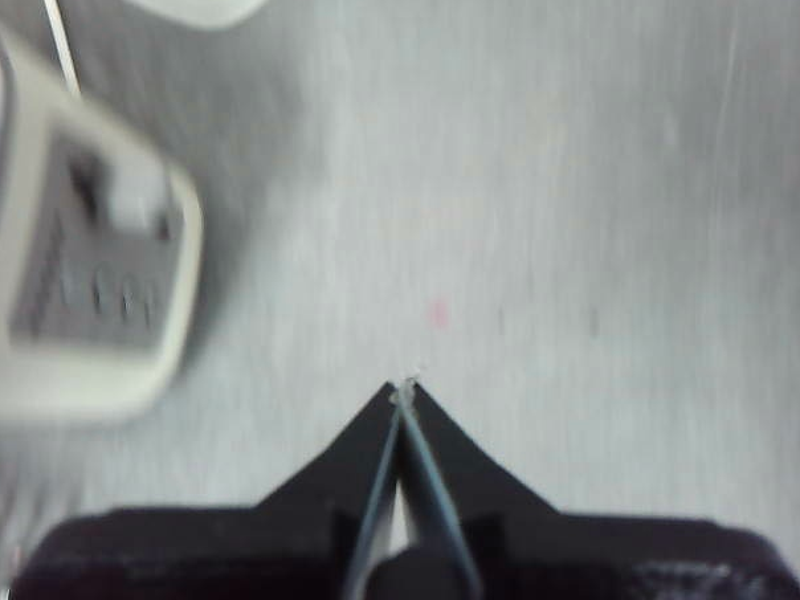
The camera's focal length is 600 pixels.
> In the approach direction, what's the distance between the fingertips and the toaster at pixel x=88, y=243? In cm, please. Number only.
12.0
> Side of the toaster at pixel x=88, y=243 with respect to the end effector: left or right?
left
